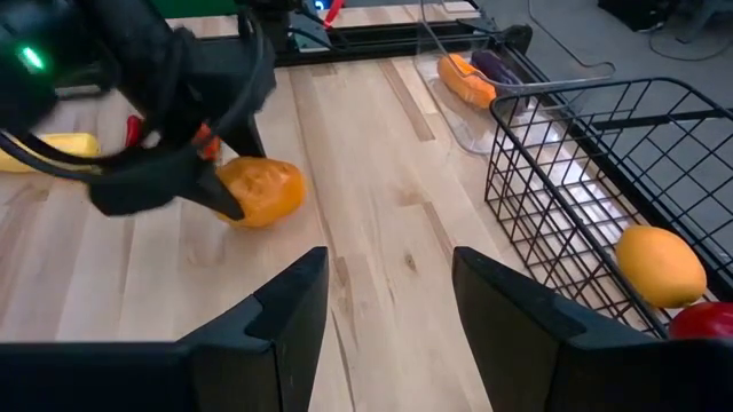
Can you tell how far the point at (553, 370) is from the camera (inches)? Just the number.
2.5

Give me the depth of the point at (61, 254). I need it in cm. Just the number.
34.5

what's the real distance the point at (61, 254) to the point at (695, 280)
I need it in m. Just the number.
0.562

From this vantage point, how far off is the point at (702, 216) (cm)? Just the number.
37.3

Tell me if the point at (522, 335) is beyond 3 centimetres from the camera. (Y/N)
Y

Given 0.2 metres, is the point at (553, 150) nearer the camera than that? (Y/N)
N

